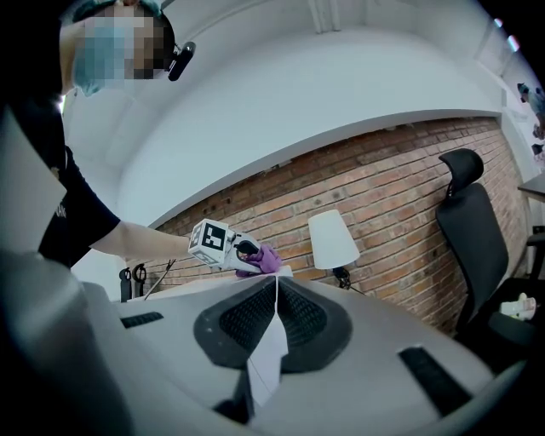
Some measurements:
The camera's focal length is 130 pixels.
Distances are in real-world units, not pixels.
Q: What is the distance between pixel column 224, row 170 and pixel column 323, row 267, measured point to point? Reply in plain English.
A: Straight-line distance, pixel column 224, row 170 to pixel column 323, row 267: 0.58 m.
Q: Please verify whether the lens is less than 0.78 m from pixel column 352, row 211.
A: yes
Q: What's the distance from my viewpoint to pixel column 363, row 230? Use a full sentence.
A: In camera coordinates, pixel column 363, row 230 has a depth of 0.48 m.
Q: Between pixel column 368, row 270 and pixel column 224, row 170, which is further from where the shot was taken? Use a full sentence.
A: Between pixel column 224, row 170 and pixel column 368, row 270, the greater distance from the camera belongs to pixel column 224, row 170.
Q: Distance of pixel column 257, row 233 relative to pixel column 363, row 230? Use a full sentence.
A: In the real scene, pixel column 363, row 230 and pixel column 257, row 233 are separated by 0.48 m, point to point.
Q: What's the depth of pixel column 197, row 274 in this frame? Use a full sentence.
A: Pixel column 197, row 274 has a depth from the camera of 0.73 m.
